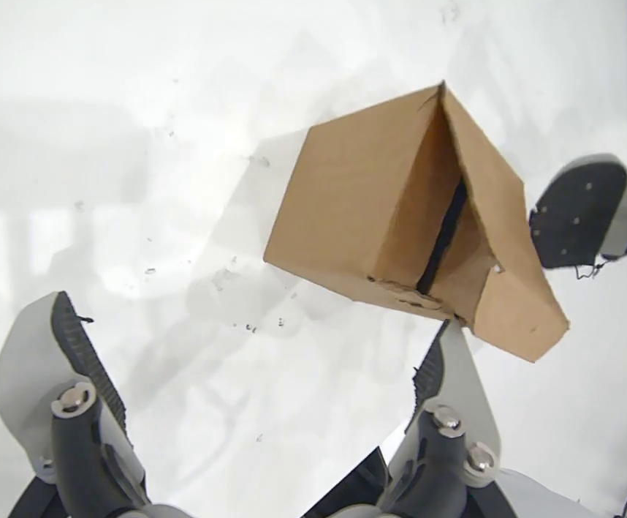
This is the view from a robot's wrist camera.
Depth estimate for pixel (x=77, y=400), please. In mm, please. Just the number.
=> 66
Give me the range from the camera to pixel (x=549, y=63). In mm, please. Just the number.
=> 371
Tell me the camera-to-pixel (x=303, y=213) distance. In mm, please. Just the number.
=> 183
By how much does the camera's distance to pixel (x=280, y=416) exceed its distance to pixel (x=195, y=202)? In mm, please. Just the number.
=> 44
